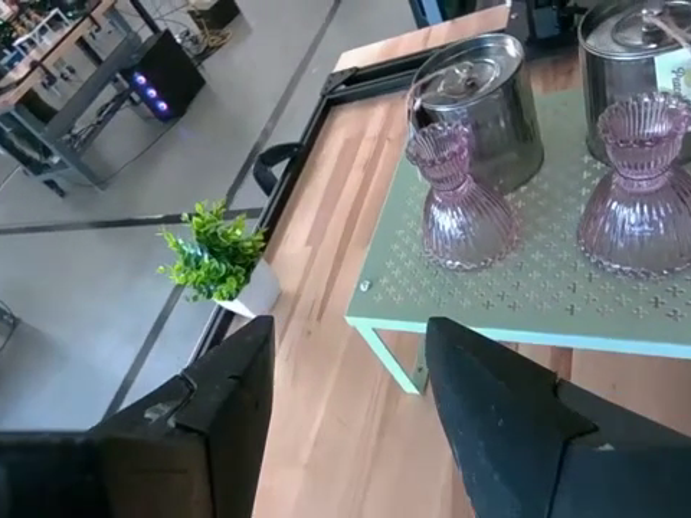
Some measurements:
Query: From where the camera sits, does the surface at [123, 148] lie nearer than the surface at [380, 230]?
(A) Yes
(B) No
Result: B
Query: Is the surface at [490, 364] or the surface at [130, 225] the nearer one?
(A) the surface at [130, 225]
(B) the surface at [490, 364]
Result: B
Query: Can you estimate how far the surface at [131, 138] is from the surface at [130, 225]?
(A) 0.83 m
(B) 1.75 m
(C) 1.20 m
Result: C
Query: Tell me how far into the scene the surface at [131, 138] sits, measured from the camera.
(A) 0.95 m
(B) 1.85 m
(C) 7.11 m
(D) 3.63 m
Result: D
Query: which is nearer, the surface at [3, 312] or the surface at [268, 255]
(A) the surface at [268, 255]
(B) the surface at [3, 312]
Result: A
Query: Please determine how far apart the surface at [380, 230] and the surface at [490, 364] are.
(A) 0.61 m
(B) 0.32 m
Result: B
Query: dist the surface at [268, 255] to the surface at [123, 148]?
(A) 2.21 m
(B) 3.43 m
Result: B
